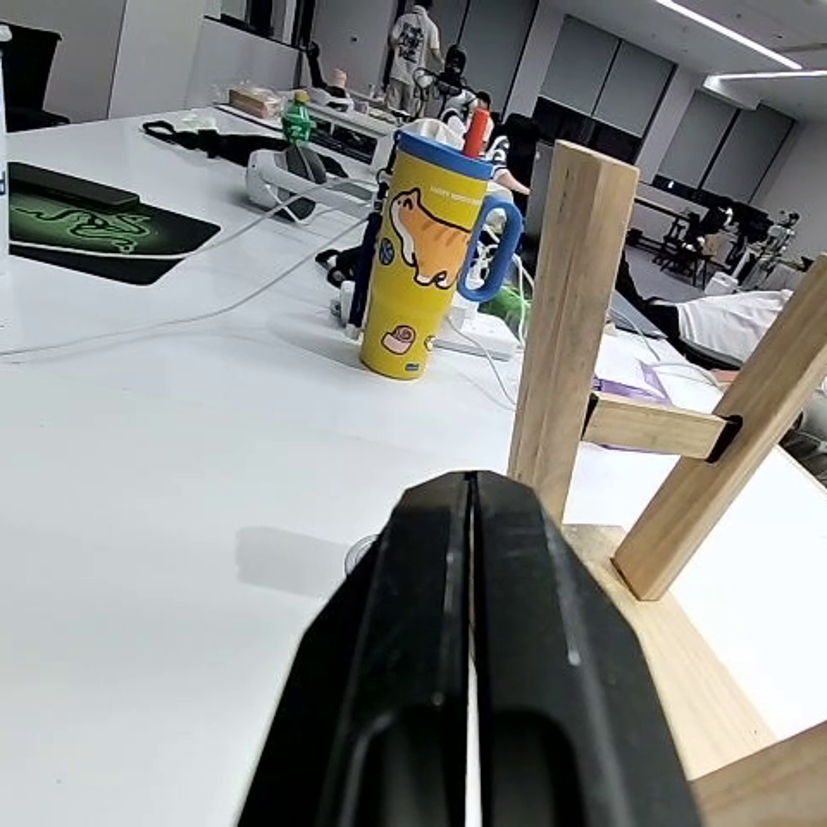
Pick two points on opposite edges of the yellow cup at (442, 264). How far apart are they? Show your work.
Actual span ≈ 19.7 cm
Edge pixels: (422, 371), (464, 158)
Span in pixels = √((464 - 422)² + (371 - 158)²) = 217 px
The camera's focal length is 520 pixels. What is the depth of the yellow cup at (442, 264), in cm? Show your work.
Depth = focal length × actual span / span in pixels = 520 × 19.7 / 217 = 47.2 cm
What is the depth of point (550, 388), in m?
0.223
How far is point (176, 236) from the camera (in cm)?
64.6
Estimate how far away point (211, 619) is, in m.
0.248
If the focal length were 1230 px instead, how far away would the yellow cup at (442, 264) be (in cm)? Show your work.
Depth = focal length × actual span / span in pixels = 1230 × 19.7 / 217 = 111.7 cm
